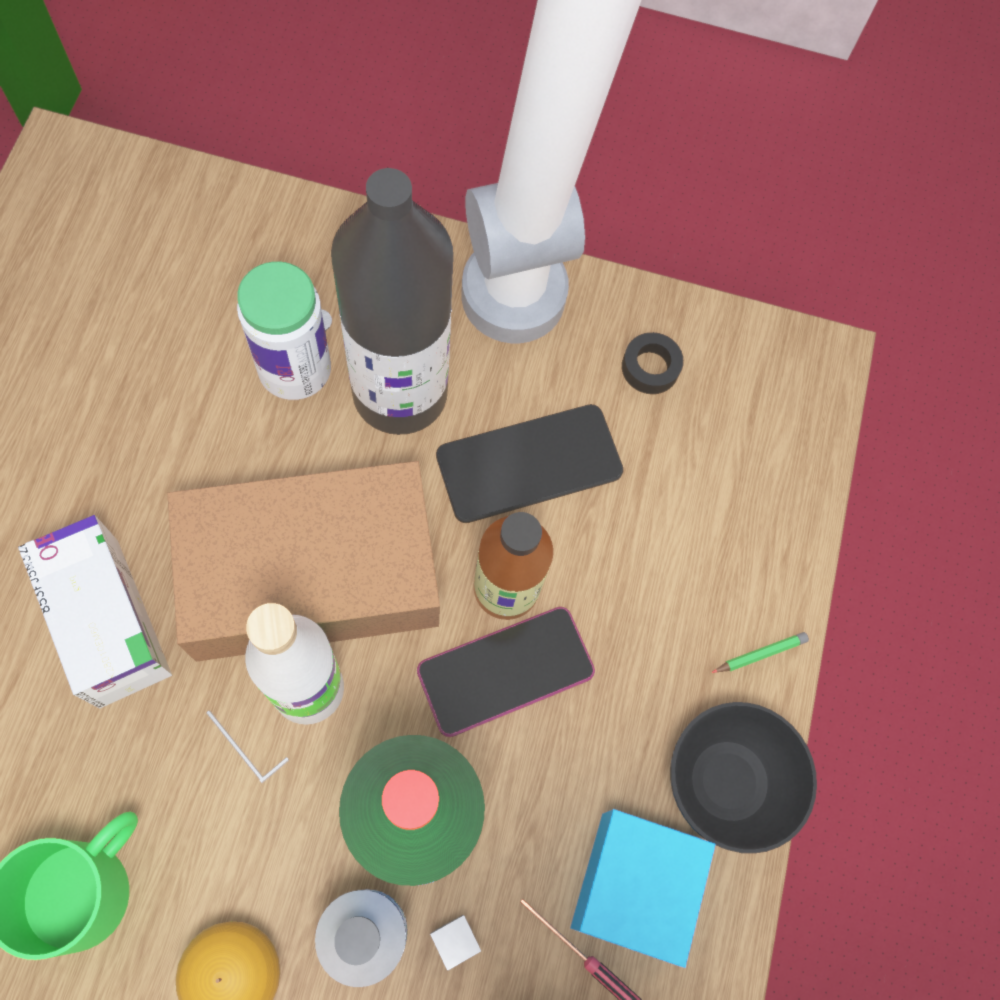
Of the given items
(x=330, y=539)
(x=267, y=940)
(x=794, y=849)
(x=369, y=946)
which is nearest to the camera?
(x=369, y=946)

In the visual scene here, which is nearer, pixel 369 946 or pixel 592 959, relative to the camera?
pixel 369 946

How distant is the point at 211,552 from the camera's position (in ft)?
2.829

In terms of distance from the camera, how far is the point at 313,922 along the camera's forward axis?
845 millimetres

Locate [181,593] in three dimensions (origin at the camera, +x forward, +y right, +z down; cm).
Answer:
(85.0, -25.0, 7.3)

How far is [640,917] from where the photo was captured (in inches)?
31.72

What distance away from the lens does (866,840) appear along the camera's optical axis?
1.811 meters

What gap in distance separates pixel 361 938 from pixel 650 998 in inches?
10.20

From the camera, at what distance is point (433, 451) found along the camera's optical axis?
0.983m

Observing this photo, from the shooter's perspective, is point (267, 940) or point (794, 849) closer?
point (267, 940)

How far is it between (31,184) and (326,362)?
14.12 inches

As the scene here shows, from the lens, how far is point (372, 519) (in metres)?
0.880

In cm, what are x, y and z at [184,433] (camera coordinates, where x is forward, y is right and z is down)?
(97.3, -28.3, -6.0)

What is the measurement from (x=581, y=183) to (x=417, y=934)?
5.568 ft

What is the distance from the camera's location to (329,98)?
7.350ft

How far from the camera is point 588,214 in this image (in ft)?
7.173

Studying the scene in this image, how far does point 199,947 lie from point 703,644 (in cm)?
46.7

